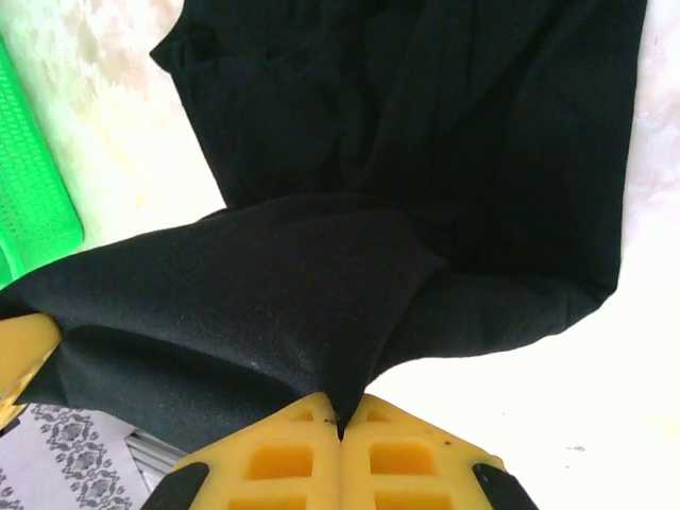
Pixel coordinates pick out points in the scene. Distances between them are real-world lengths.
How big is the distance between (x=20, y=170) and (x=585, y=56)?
577 mm

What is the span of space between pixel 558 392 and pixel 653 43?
7.06 inches

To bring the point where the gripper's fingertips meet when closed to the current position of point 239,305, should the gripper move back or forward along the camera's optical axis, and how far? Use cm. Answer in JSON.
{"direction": "forward", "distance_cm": 2.9}

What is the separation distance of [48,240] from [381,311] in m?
0.544

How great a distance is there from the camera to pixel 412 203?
0.236 metres

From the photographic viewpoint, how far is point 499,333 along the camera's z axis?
0.540ft

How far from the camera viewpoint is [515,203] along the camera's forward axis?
0.686 feet

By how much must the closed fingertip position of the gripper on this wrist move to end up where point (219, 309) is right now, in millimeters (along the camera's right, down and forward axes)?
(-37, -20, 32)

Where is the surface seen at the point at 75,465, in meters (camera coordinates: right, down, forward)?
(-0.459, 0.358, 0.718)

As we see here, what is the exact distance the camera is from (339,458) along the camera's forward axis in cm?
6.6

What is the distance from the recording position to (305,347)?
0.340 feet

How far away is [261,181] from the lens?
0.301 metres

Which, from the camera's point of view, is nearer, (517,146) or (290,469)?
(290,469)

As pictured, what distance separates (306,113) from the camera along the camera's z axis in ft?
0.864

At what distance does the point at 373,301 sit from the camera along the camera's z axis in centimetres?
11.3

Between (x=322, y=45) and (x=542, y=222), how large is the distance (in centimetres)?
15.7

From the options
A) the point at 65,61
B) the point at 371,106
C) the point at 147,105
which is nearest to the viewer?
the point at 371,106

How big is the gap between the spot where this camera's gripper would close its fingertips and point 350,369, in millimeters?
11

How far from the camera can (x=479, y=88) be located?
20.1 centimetres

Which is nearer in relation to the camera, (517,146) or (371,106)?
(517,146)

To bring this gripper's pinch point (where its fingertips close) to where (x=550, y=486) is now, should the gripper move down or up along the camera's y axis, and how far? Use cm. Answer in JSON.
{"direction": "down", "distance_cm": 11.0}

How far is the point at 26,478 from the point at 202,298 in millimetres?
781

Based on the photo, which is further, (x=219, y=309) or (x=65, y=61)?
(x=65, y=61)

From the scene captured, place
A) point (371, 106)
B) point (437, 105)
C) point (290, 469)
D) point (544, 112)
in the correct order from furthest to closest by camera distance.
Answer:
point (371, 106) → point (437, 105) → point (544, 112) → point (290, 469)

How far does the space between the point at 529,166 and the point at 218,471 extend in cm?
19.1

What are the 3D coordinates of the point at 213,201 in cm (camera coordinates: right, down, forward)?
(-11.2, -5.1, 36.7)

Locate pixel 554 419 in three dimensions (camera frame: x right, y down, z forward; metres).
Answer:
(0.128, 0.095, 0.247)
